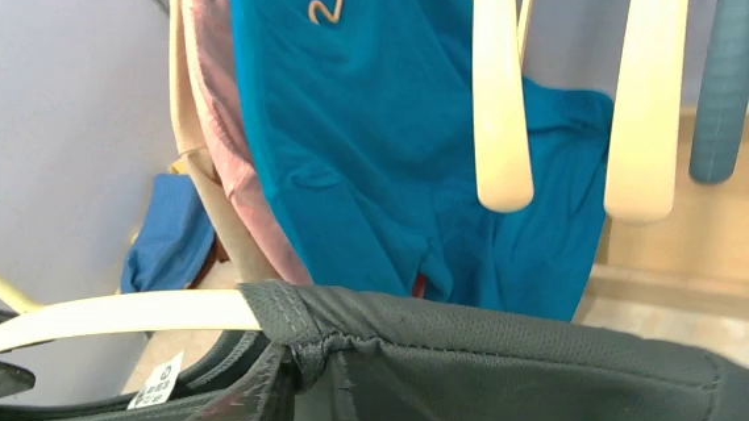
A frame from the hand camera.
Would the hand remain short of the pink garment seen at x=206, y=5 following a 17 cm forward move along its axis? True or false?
True
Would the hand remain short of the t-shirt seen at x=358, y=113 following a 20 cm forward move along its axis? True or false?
True
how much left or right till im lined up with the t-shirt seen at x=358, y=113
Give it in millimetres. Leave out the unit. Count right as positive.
+33
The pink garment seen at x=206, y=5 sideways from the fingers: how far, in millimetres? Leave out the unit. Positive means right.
-82
